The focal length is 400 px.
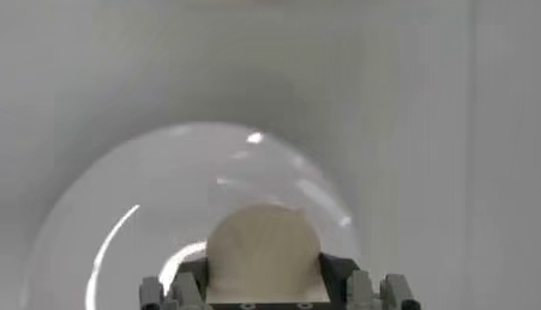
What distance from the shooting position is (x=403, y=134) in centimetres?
45.7

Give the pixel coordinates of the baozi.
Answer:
(264, 250)

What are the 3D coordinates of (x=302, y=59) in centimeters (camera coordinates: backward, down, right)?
(-41.9, -9.9, 3.3)

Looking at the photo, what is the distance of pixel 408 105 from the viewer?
460 mm

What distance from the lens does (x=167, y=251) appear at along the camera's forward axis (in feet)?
1.18

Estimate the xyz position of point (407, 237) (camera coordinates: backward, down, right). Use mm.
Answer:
(-452, 94, 155)

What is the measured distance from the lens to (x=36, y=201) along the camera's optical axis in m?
0.33

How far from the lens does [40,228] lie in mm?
326

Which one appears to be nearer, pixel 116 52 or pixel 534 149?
pixel 116 52

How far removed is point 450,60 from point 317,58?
0.570 ft

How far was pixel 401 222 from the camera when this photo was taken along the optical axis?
45.1 cm

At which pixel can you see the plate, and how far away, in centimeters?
(132, 195), 34.8 centimeters

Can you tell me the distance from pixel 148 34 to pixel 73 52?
6.8 cm

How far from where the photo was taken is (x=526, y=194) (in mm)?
509

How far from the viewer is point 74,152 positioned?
33.9 centimetres

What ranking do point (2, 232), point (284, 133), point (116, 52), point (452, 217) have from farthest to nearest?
1. point (452, 217)
2. point (284, 133)
3. point (116, 52)
4. point (2, 232)

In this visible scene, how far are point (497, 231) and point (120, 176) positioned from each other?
1.451ft

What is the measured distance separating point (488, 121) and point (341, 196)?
0.22 meters

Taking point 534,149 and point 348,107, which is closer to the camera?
point 348,107
